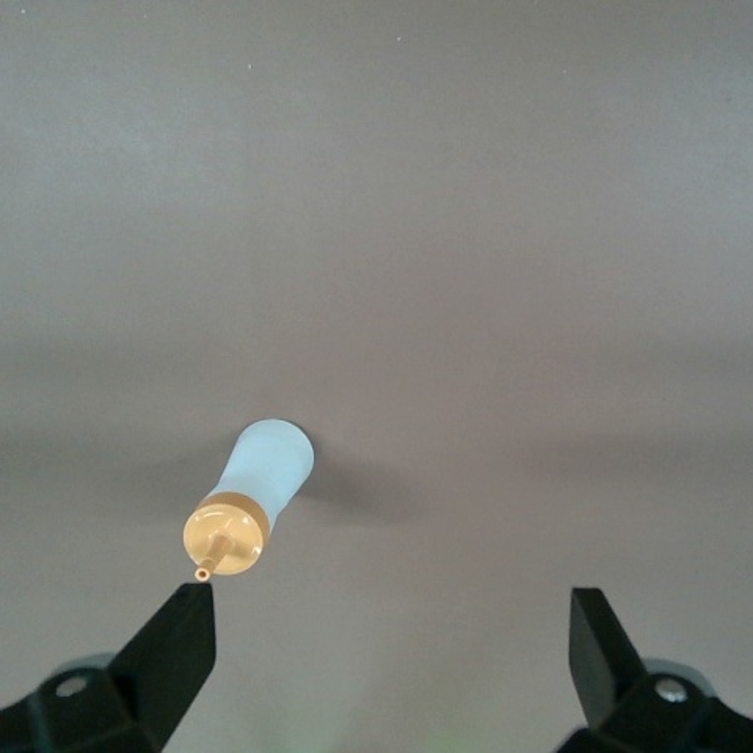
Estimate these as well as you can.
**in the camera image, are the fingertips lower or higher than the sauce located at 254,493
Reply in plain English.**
The fingertips are lower in the camera image.

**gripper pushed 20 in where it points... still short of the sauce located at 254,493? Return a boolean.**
false

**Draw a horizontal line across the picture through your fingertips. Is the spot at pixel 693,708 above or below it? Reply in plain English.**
The spot at pixel 693,708 appears below the fingertips in the picture.

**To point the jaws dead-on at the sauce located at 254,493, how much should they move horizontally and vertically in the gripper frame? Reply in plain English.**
The sideways and vertical offset from the gripper's axis to the sauce located at 254,493 is 114 mm to the left and 49 mm down.

